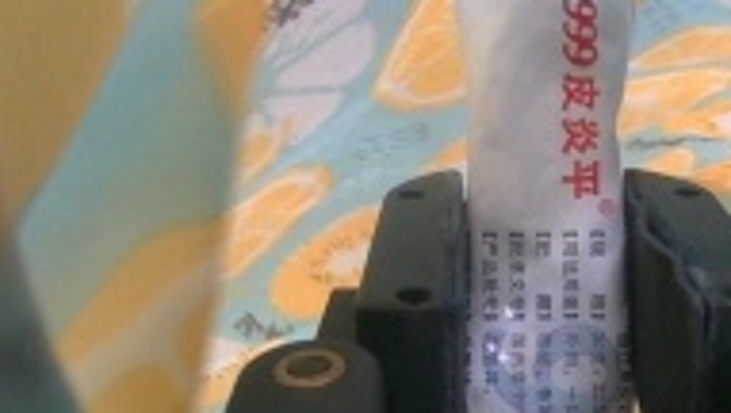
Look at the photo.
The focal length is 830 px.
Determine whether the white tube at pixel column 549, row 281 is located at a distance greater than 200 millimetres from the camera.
no
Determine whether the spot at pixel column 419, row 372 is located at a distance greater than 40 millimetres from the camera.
yes
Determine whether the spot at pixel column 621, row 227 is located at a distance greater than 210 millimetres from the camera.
no
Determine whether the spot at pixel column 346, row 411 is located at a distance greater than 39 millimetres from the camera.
yes
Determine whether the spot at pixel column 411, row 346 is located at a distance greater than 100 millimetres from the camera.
no
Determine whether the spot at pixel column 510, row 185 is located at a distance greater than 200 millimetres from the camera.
no
